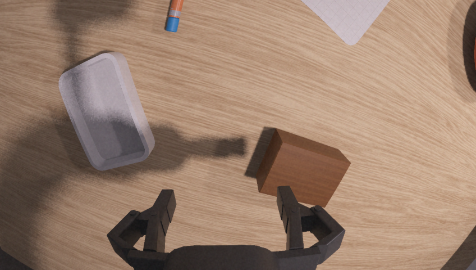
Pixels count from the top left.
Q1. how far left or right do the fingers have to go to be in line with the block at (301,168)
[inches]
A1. Right by 2.7 in

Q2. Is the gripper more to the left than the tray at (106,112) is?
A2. No

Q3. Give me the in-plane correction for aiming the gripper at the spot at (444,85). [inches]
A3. Right by 10.8 in, then up by 3.2 in

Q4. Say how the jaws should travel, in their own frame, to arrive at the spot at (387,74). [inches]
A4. Right by 6.7 in, then up by 3.3 in, then forward by 3.2 in

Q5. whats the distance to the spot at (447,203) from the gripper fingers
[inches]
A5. 16.2 in

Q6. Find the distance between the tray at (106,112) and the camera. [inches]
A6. 8.7 in

